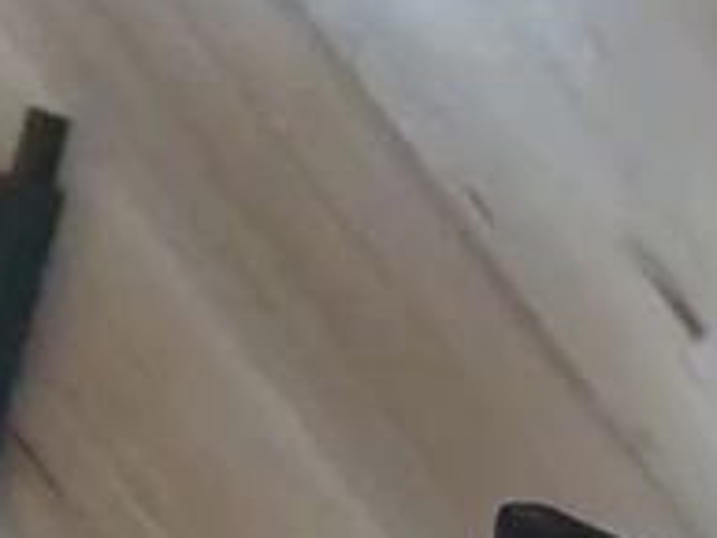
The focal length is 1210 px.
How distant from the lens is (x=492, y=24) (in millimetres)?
164

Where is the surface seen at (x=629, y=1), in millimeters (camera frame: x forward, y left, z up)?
(166, -33, 34)

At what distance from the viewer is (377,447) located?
0.168 metres

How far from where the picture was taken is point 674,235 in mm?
170

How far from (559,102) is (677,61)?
0.015m

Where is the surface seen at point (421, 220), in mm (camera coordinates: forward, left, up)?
(166, -7, 6)

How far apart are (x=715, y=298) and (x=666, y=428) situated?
0.060 ft

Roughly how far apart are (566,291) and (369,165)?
0.031m

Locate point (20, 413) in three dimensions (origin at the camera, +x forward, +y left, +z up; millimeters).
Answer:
(162, 47, -20)

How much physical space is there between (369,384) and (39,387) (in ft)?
0.149

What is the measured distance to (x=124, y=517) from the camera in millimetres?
165

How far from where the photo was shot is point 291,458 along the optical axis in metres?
0.167

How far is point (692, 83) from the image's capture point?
0.168m

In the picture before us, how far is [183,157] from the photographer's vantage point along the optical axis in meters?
0.161

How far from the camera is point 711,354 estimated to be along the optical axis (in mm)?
172

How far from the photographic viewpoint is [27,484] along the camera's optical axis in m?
0.163
